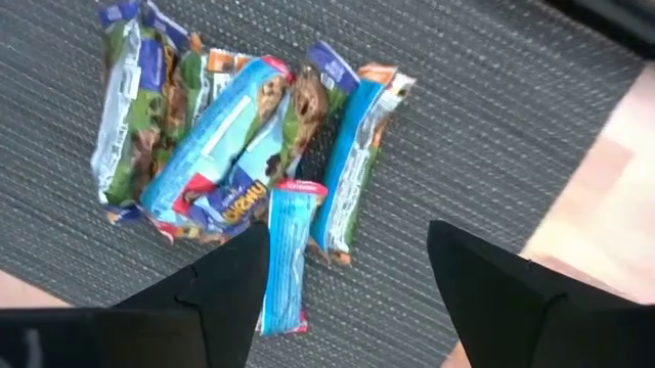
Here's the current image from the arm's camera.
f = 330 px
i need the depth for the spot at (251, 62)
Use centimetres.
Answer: 20.5
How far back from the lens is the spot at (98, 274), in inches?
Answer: 10.4
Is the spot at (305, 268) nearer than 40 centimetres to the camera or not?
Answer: yep
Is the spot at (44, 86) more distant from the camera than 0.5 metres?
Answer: nope
